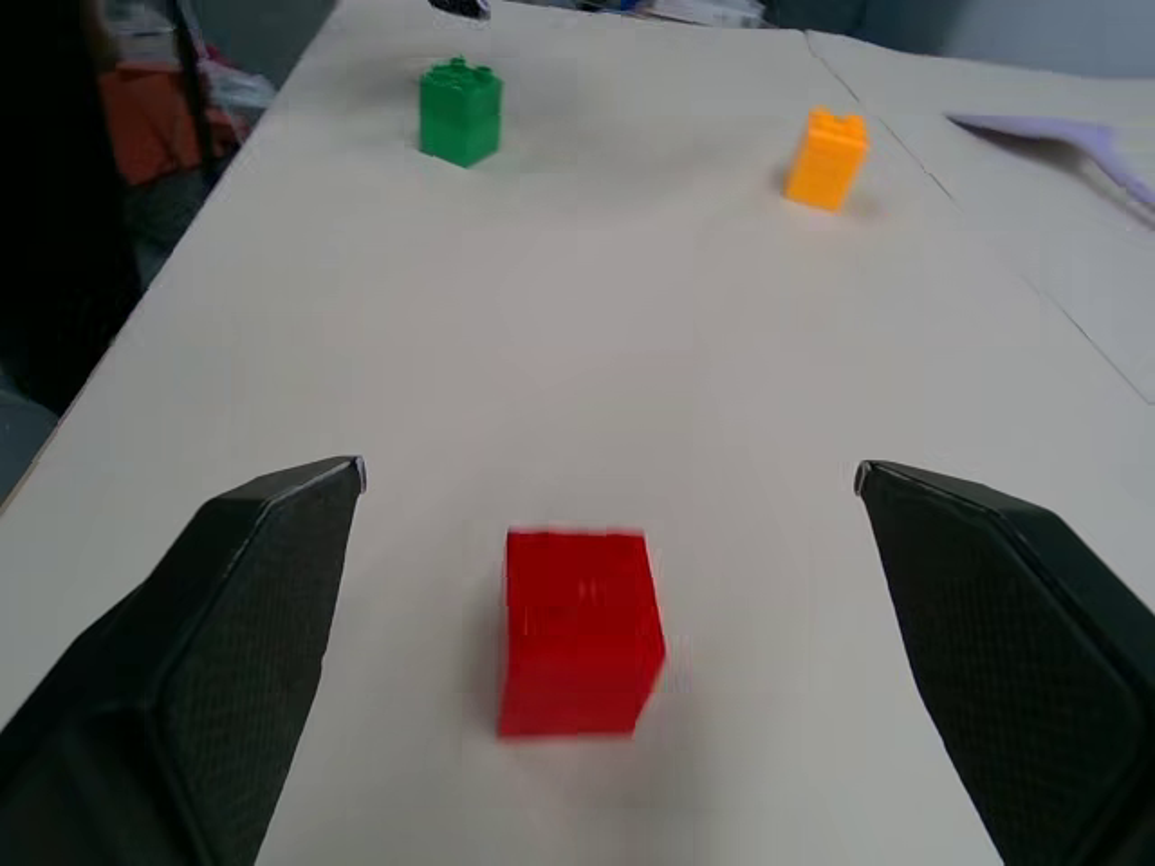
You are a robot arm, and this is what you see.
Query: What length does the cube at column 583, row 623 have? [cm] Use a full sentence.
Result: The longest visible dimension of the cube at column 583, row 623 is 4.5 cm.
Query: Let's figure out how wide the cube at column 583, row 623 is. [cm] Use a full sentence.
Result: To fit around the cube at column 583, row 623, the fingers should spread 3.1 cm.
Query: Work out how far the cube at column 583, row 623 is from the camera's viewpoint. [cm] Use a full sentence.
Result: From where the picture was taken, the cube at column 583, row 623 is about 14.2 cm away.
